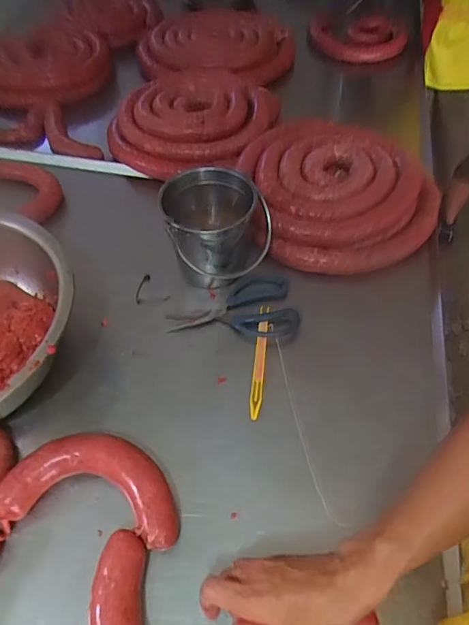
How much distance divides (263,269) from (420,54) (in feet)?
3.293

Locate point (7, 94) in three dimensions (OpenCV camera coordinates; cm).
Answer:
(-46.9, -45.2, 99.0)

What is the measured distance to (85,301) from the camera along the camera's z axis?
0.680 metres

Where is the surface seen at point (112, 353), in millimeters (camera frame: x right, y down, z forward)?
(-168, 56, 660)

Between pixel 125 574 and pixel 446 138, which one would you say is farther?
pixel 446 138

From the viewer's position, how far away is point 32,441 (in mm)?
595

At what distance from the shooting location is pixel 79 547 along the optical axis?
521 mm

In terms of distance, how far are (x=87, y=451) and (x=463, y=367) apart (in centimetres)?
142.1

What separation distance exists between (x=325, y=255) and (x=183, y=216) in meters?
0.231

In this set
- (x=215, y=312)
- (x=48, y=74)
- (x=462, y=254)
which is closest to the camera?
(x=215, y=312)

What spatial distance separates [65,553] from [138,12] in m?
1.123

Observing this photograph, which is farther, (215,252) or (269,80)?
(269,80)

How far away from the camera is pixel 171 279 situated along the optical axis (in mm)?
728

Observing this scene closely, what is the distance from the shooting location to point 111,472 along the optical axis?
0.528 m

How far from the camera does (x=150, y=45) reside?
3.327ft

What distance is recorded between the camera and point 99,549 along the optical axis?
522 millimetres

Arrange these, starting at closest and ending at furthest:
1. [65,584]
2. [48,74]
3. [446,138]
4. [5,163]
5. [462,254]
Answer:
[65,584]
[5,163]
[48,74]
[446,138]
[462,254]

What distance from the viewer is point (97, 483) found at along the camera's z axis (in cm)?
55.3

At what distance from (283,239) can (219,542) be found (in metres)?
0.433

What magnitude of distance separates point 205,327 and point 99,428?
0.651 feet

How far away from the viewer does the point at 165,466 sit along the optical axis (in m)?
0.560

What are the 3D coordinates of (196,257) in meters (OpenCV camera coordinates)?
(-0.055, -0.080, 0.690)
